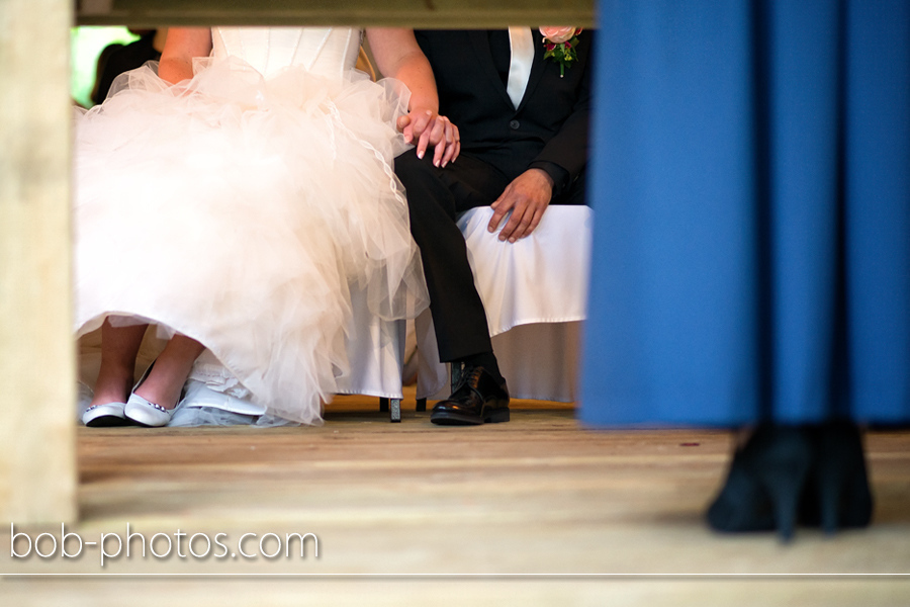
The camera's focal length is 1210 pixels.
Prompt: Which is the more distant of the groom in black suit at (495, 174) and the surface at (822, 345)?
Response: The groom in black suit at (495, 174).

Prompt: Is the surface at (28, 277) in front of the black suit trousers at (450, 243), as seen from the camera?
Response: Yes.

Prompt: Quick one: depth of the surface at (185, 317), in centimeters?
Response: 221.3 cm.

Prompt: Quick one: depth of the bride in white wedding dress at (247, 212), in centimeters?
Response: 229.6 cm.

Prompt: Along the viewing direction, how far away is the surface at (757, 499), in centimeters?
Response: 147.0 cm.

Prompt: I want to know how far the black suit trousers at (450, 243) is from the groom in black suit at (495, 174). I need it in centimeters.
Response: 33.4 cm.

